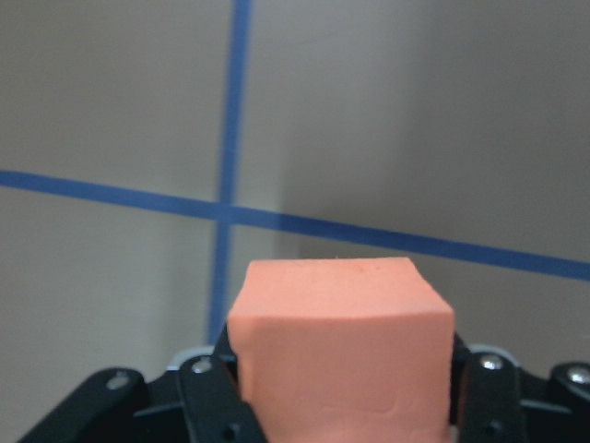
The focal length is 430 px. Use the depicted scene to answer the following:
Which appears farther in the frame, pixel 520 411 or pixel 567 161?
pixel 567 161

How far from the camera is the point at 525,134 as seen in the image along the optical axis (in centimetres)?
22.3

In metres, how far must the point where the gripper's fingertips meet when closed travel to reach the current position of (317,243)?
0.080

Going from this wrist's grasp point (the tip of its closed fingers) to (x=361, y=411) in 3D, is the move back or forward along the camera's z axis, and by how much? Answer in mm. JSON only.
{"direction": "back", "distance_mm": 46}

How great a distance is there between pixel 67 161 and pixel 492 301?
24.7 centimetres

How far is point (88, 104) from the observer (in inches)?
9.35

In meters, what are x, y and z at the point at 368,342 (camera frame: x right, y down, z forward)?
(0.017, 0.032, 0.112)

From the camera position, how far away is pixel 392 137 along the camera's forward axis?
0.744 feet

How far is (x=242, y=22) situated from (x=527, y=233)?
18.7 cm

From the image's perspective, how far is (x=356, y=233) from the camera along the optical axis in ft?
0.763

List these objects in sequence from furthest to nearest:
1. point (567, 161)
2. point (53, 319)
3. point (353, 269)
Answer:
1. point (53, 319)
2. point (567, 161)
3. point (353, 269)

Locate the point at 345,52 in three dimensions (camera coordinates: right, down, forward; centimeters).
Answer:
(2.2, -8.7, 22.4)

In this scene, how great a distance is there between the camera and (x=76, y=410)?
0.307 ft

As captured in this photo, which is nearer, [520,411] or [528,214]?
[520,411]

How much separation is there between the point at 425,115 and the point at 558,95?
0.068 meters

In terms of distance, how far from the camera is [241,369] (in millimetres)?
111

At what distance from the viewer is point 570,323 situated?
233 millimetres

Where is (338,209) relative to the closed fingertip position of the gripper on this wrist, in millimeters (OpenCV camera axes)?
(8, -45, 73)

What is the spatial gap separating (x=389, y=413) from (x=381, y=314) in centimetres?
2.6

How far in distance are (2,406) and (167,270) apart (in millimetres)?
130

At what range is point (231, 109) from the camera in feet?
0.754

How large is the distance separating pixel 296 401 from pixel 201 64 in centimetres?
18.4

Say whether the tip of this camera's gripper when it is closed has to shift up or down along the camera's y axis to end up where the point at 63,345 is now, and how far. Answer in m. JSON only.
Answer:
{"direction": "down", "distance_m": 0.034}

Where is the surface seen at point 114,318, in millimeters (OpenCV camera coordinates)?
(-107, 56, 245)

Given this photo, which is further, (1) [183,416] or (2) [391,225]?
(2) [391,225]

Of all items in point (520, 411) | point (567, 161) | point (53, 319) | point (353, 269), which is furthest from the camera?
point (53, 319)

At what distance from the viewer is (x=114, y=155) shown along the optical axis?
0.239m
